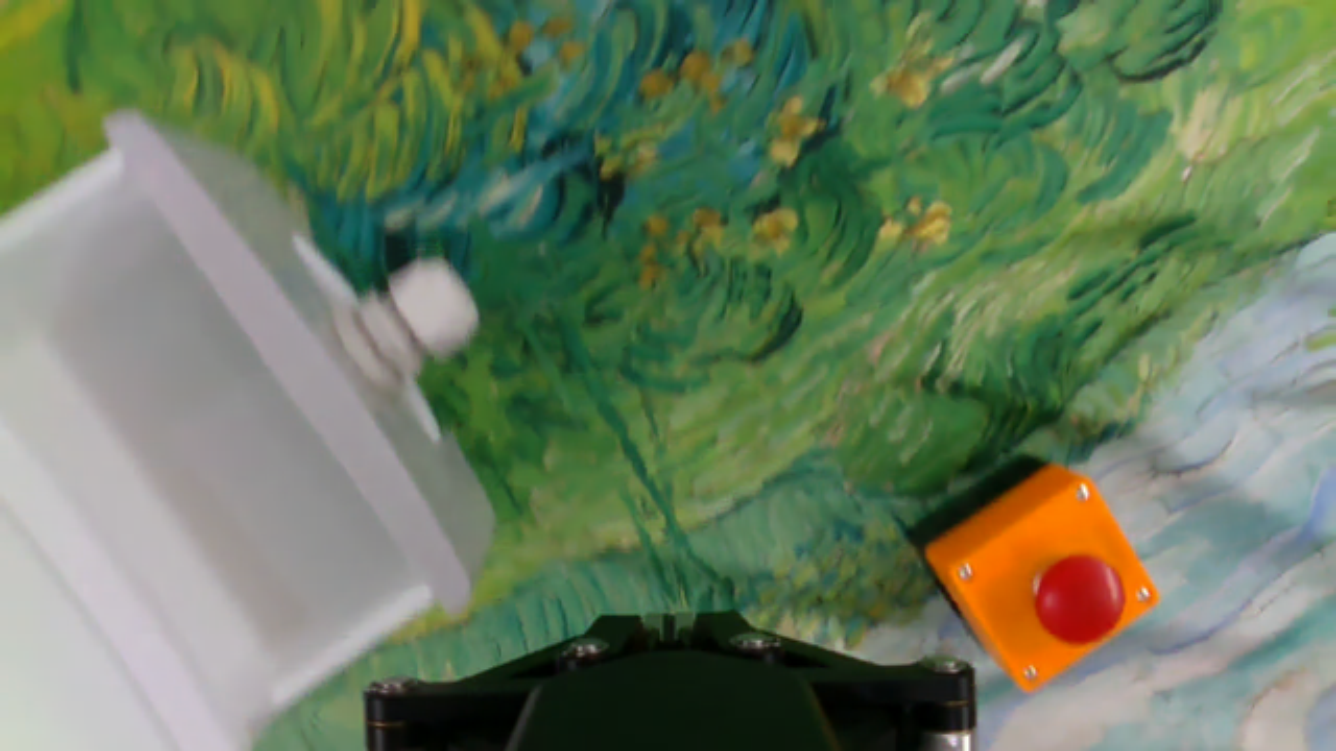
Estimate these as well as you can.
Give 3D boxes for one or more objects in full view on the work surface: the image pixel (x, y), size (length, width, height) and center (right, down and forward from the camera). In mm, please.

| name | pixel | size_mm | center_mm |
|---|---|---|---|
| orange box with red button | [1044, 574] | [81, 77, 85] | [171, 92, 445] |

